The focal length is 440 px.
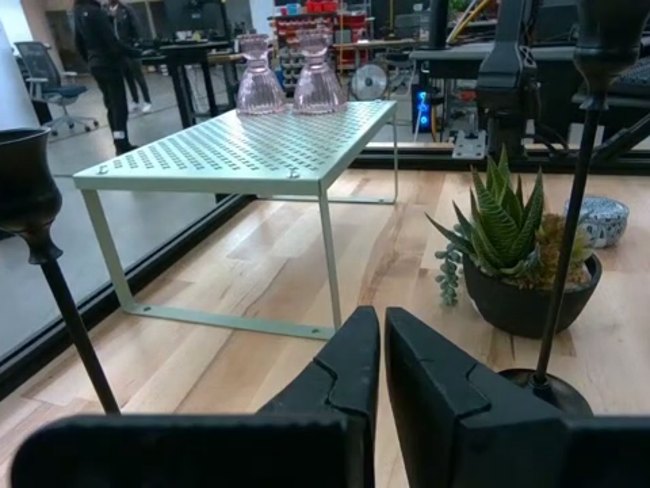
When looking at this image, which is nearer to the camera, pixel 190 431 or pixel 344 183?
pixel 190 431

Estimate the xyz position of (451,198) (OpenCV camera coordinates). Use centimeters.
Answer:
(18.3, -6.6, 62.9)

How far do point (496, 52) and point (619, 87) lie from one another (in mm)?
447

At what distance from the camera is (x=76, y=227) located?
2409 millimetres

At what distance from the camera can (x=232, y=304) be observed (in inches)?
16.81

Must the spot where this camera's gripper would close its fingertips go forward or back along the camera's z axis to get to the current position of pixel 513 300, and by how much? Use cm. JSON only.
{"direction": "forward", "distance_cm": 21.8}

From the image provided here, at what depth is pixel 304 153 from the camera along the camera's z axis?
37.2 centimetres

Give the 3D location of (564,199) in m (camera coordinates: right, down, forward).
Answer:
(0.338, -0.062, 0.605)

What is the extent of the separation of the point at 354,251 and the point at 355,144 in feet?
0.497

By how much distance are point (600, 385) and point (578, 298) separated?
0.062 metres

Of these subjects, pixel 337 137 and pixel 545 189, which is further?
pixel 545 189

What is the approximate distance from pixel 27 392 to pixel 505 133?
0.680 metres

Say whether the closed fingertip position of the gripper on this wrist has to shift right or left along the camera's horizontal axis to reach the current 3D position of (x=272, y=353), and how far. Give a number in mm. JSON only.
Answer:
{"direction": "left", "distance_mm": 56}

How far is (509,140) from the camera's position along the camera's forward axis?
68.4 cm

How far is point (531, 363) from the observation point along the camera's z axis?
0.323 metres

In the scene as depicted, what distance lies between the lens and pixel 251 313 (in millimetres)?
409

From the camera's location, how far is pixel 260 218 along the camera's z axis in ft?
1.992

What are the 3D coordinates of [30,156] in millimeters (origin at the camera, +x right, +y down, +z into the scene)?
(-100, -30, 151)

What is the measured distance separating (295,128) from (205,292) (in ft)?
0.634

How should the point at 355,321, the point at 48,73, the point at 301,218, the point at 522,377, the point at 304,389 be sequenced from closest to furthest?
1. the point at 304,389
2. the point at 355,321
3. the point at 522,377
4. the point at 301,218
5. the point at 48,73

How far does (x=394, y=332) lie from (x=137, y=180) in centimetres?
32.2

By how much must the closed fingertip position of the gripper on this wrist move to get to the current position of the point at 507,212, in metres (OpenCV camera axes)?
(0.127, -0.045, 0.225)

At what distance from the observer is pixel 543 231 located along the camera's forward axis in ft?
1.076

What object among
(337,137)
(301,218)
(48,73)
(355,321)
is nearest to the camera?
(355,321)

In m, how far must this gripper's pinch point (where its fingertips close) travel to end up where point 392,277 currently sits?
0.348

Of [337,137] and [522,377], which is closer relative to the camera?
[522,377]

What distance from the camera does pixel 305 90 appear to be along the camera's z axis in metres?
0.528
